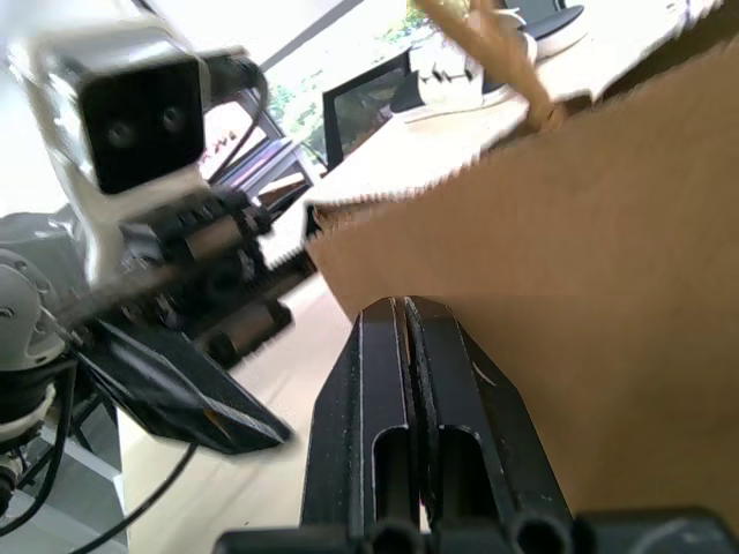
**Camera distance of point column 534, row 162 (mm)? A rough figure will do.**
73 mm

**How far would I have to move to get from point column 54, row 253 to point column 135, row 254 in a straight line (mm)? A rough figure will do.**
67 mm

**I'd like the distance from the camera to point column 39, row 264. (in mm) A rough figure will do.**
195 mm

